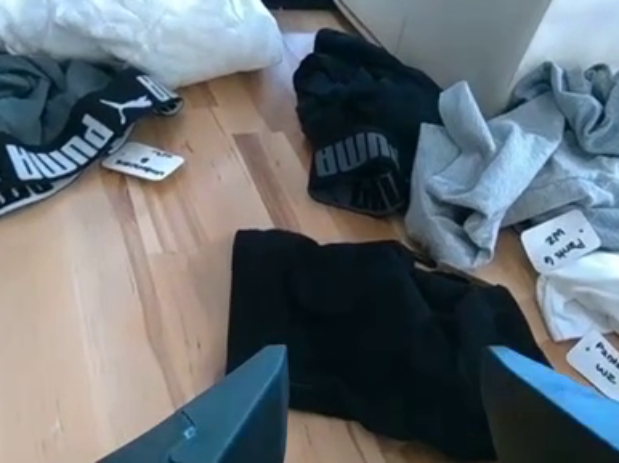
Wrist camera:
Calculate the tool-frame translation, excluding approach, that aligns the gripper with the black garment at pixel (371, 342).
0.2 cm to the right, 7.6 cm down.
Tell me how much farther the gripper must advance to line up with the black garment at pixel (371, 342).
15.9 cm.
